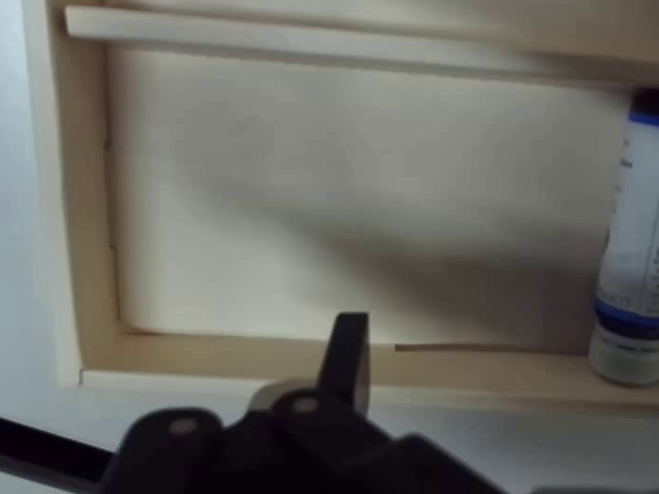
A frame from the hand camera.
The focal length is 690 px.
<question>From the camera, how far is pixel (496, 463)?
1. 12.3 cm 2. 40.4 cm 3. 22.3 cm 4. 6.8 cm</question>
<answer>3</answer>
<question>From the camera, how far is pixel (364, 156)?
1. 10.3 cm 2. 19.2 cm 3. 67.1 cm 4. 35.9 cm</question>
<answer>2</answer>
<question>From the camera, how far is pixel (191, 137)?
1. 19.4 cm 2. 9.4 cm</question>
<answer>1</answer>
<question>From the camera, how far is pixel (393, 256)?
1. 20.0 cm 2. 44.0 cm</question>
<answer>1</answer>
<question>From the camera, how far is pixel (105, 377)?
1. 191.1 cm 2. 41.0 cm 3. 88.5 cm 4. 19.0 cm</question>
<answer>4</answer>
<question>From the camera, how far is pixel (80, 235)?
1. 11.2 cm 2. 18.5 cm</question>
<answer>2</answer>
